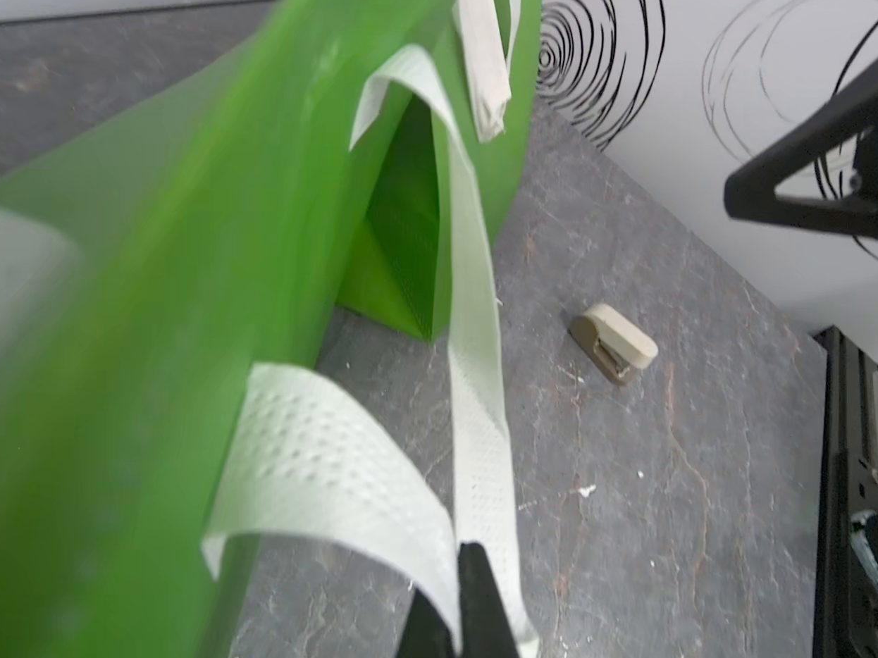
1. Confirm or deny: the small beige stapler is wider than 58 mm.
no
